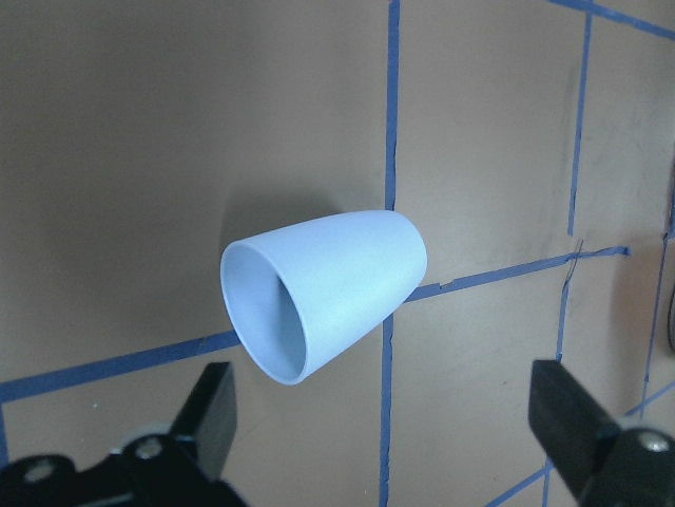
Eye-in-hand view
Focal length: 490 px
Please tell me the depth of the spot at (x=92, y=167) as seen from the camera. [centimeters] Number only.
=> 23.4
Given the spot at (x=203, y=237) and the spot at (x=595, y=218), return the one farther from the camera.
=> spot at (x=595, y=218)
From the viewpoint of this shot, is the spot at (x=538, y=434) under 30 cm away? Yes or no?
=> Yes.
